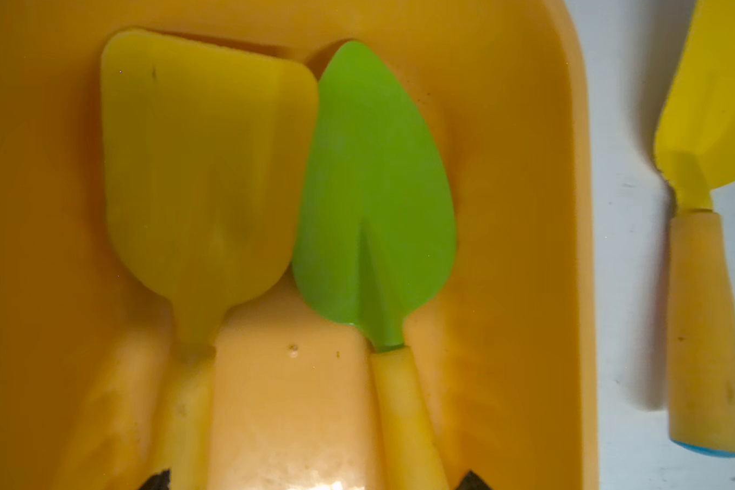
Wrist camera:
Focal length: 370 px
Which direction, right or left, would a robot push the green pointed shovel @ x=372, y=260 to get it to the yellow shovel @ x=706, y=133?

right

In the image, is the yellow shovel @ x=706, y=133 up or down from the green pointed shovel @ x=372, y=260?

up

